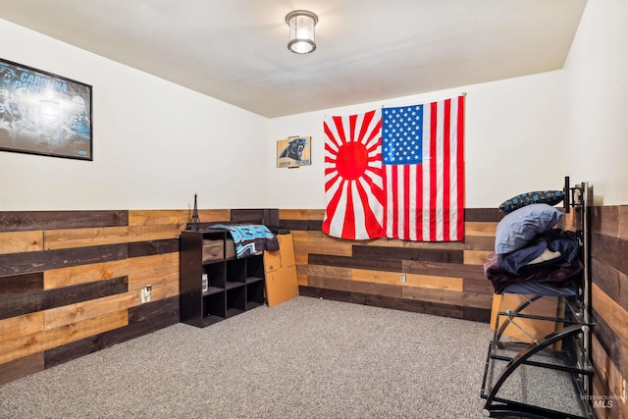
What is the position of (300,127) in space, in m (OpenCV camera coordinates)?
(-0.19, -1.17, 4.90)

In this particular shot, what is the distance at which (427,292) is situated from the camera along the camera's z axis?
13.2ft

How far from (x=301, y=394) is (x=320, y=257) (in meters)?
2.54

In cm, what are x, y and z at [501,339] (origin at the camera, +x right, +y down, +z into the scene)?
(175, 121, 322)

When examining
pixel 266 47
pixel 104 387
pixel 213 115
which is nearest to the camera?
pixel 104 387

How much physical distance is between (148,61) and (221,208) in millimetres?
1809

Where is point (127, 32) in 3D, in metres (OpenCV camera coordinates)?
(-1.42, -1.34, 2.62)

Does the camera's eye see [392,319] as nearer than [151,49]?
No

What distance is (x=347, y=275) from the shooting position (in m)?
4.52

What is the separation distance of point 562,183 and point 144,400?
13.0 ft

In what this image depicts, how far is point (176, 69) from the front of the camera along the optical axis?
3318 millimetres

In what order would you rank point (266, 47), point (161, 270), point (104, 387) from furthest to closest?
point (161, 270), point (266, 47), point (104, 387)

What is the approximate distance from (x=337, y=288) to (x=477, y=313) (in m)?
1.69

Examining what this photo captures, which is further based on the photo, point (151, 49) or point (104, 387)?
point (151, 49)

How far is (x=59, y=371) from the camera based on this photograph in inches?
103

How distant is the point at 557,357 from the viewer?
273cm

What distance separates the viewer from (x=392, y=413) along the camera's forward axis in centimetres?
204

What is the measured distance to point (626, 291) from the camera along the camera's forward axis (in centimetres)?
143

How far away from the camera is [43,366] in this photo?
2652mm

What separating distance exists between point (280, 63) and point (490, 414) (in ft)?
10.1

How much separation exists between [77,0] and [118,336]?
2.67m

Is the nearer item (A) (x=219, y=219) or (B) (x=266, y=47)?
(B) (x=266, y=47)

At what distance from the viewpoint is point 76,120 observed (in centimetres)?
288
